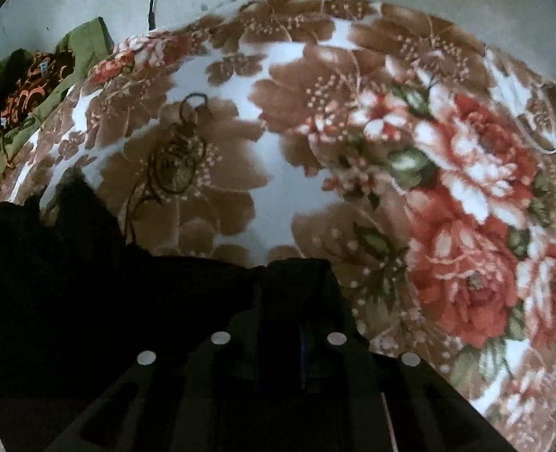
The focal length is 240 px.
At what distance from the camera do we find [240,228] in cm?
19.6

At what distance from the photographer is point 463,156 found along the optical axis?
7.59 inches

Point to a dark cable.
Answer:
(152, 4)

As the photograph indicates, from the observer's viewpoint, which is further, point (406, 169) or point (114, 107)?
point (114, 107)

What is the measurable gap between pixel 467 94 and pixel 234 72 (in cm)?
30.6

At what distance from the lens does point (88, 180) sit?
24.4cm

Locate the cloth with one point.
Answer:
[66, 294]

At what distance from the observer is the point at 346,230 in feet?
0.611

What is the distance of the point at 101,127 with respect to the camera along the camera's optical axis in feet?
0.943

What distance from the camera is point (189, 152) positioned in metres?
0.241

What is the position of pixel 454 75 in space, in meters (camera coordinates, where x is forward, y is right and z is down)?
(0.204, 0.230, -0.201)

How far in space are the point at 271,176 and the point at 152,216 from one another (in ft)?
0.397

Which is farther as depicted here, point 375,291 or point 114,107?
point 114,107

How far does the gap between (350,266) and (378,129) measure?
0.145 metres

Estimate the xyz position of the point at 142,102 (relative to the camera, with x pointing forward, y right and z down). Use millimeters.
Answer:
(284, -203, -186)

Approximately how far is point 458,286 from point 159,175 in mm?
304

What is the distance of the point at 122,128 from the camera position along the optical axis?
276 millimetres

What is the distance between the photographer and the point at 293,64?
0.826 ft

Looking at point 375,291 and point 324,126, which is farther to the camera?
point 324,126
